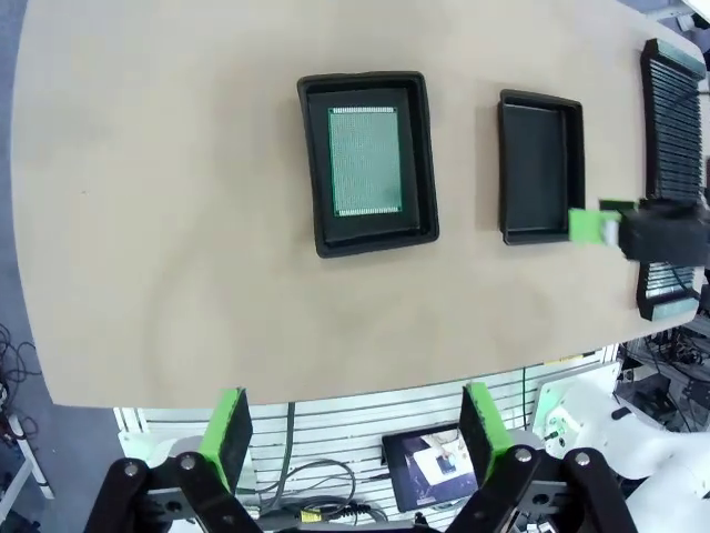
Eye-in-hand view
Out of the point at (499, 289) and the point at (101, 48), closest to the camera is the point at (101, 48).
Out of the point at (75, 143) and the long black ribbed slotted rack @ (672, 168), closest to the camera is the point at (75, 143).
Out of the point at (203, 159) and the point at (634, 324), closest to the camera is the point at (203, 159).
